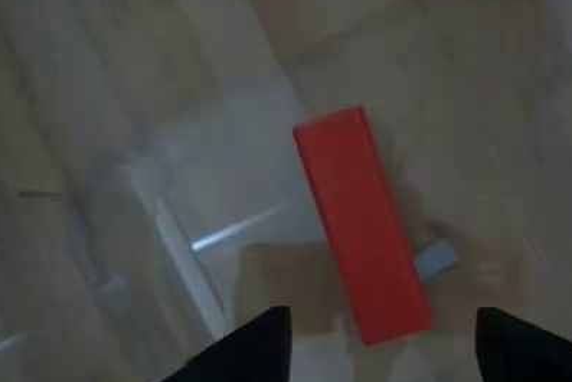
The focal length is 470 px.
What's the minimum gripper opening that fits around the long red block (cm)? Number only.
2.3
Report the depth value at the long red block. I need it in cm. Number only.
14.8
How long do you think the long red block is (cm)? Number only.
7.3
